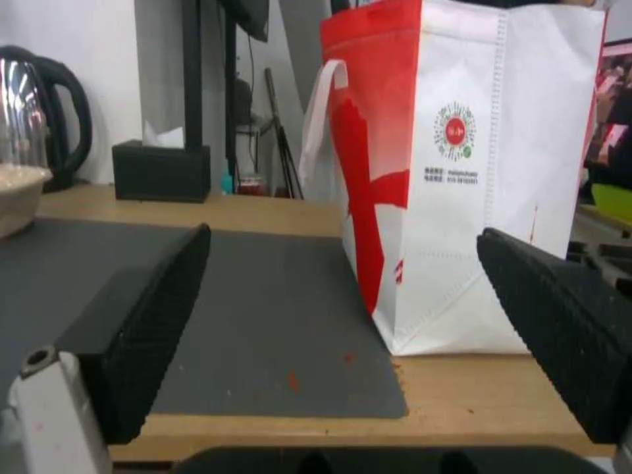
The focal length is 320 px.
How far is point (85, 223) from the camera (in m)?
0.614
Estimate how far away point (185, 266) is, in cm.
10.1
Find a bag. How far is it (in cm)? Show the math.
Position in the image: (459, 103)
Endpoints: (301, 157), (576, 191)
Size in pixels = √((576 − 301)² + (191 − 157)²) = 277 px
Physical size ≈ 30.4 cm
Distance = focal length × physical size ÷ size in pixels = 320 × 30.4 ÷ 277 = 35.1 cm
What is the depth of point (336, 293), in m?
0.471
